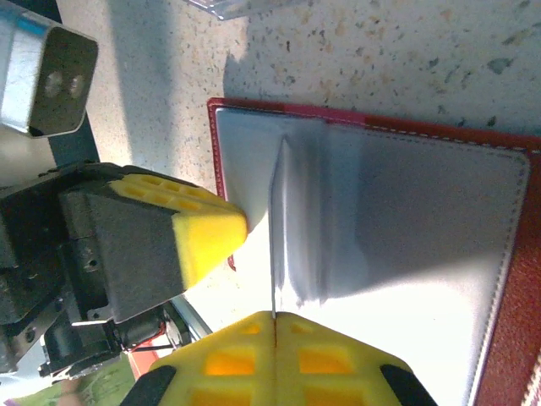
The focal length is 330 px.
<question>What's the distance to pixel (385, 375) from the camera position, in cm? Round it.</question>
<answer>6 cm</answer>
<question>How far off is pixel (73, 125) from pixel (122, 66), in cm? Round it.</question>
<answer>18 cm</answer>
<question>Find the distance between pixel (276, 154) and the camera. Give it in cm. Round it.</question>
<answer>13 cm</answer>
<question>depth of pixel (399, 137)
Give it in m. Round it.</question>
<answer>0.09 m</answer>
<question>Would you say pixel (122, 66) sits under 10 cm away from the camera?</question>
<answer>No</answer>
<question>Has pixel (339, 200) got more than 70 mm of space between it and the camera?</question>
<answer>Yes</answer>
